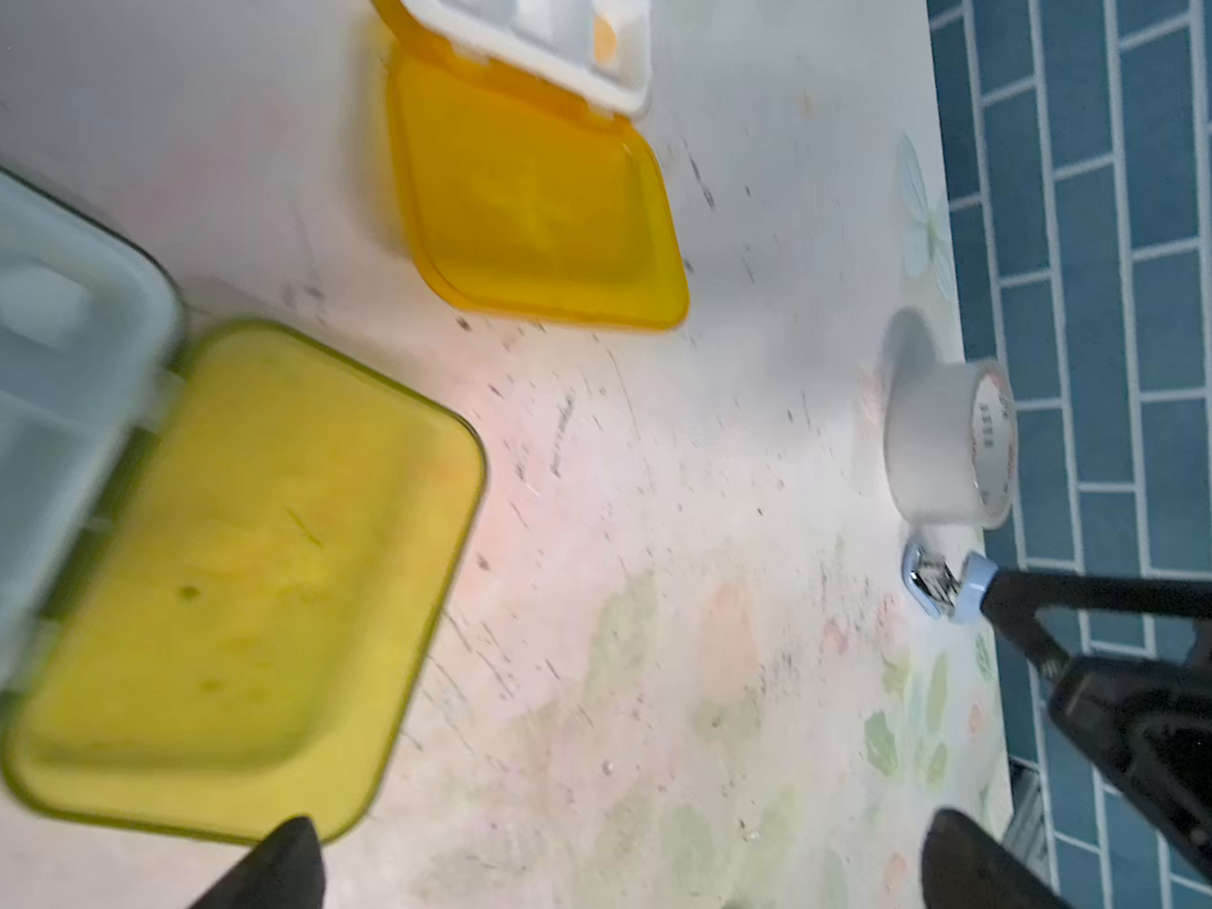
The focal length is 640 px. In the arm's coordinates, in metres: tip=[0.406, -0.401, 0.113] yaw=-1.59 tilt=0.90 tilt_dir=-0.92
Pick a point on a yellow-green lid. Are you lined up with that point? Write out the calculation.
Yellow-green lid: at (213, 709)
Spot straight below the gripper: (357, 685)
Gap right in the picture ~ -0.032 m
Gap up in the picture ~ 0.002 m
Picture right, in the arm's axes = (cos(yaw), sin(yaw)) = (cos(-1.59), sin(-1.59)) = (-0.019, -1.000)
Picture up, in the arm's axes = (-sin(yaw), cos(yaw)) = (1.000, -0.019)
Move = gap right * picture right + gap up * picture up = -0.032 * (-0.019, -1.000) + 0.002 * (1.000, -0.019) = (0.003, 0.032) m
New position = tip + move = (0.406, -0.401) + (0.003, 0.032) = (0.409, -0.369) m
Distance to move = sqrt(0.003**2 + 0.032**2) = 0.032 m
Lined up (within 0.02 m)? 0.032 >= 0.02, so no
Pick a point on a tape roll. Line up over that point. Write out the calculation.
Tape roll: at (950, 427)
Spot straight below the gripper: (357, 685)
Gap right in the picture ~ 0.306 m
Gap up in the picture ~ 0.076 m
Picture right, in the arm's axes = (cos(yaw), sin(yaw)) = (cos(-1.59), sin(-1.59)) = (-0.019, -1.000)
Picture up, in the arm's axes = (-sin(yaw), cos(yaw)) = (1.000, -0.019)
Move = gap right * picture right + gap up * picture up = 0.306 * (-0.019, -1.000) + 0.076 * (1.000, -0.019) = (0.070, -0.307) m
New position = tip + move = (0.406, -0.401) + (0.070, -0.307) = (0.476, -0.708) m
Distance to move = sqrt(0.070**2 + (-0.307)**2) = 0.315 m
Lined up before the move (within 0.02 m)? 0.315 >= 0.02, so no
